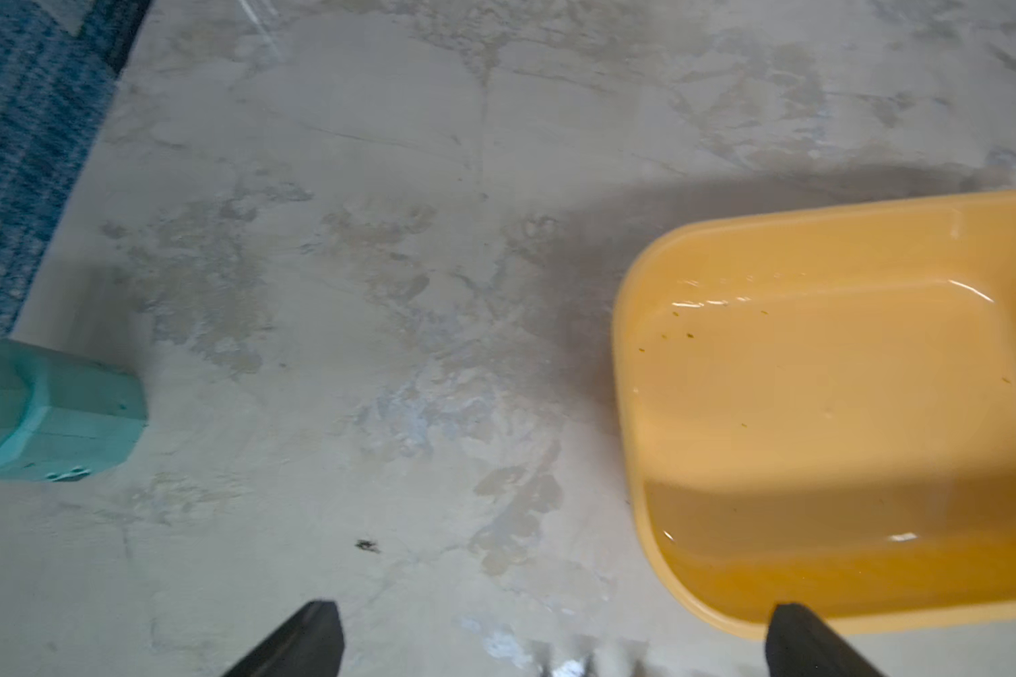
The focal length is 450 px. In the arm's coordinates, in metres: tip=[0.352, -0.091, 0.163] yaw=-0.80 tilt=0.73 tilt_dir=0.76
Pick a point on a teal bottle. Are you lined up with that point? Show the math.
Teal bottle: at (38, 403)
Going straight down, the gripper lands at: (560, 549)
Offset right in the picture ≈ -0.239 m
Offset up in the picture ≈ 0.065 m
Picture right, in the arm's axes = (cos(yaw), sin(yaw)) = (cos(-0.80), sin(-0.80)) = (0.697, -0.717)
Picture up, in the arm's axes = (-sin(yaw), cos(yaw)) = (0.717, 0.697)
Move = offset right × picture right + offset up × picture up = -0.239 × (0.697, -0.717) + 0.065 × (0.717, 0.697) = (-0.120, 0.217) m
New position = tip + move = (0.352, -0.091) + (-0.120, 0.217) = (0.232, 0.126) m
Length of the move = √((-0.120)² + 0.217²) = 0.248 m
Lined up (within 0.02 m)? 0.248 ≥ 0.02, so no
